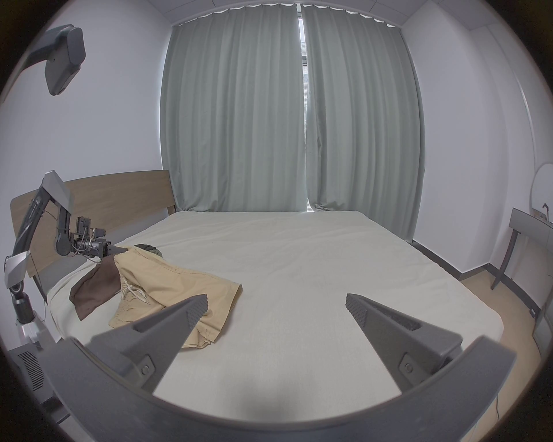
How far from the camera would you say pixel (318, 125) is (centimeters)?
Around 117.8 cm.
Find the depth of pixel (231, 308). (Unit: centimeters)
About 38.7 cm.
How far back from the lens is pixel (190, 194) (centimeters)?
I'd say 145.0 cm.
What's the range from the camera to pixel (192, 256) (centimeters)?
It's about 65.6 cm away.
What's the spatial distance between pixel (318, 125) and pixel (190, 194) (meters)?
It's about 1.441 m.
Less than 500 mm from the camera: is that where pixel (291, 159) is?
No
